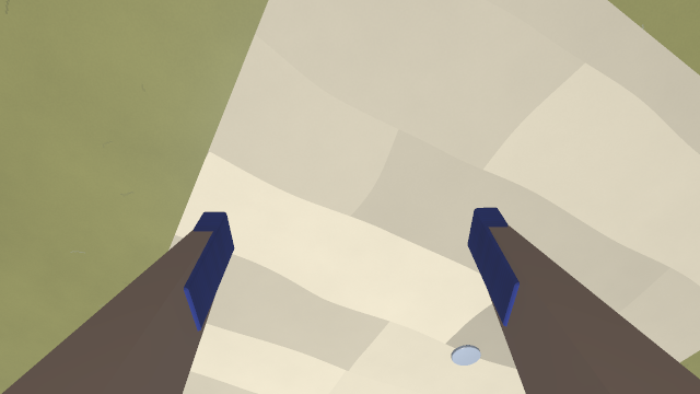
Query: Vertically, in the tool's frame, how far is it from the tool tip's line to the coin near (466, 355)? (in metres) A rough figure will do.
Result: 0.13 metres down
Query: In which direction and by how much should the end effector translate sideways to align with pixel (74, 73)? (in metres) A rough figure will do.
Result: 0.11 metres to the left
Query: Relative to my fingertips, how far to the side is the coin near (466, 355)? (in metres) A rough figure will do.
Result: 0.08 metres to the right
